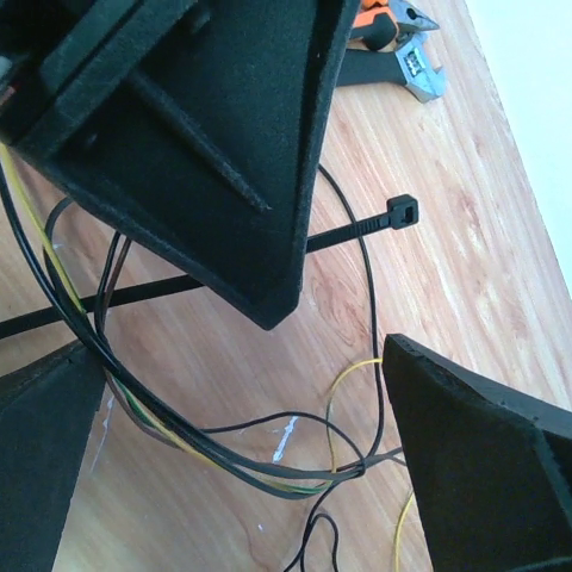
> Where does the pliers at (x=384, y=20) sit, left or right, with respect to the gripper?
right
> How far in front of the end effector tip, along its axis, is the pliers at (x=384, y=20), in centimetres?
22.1
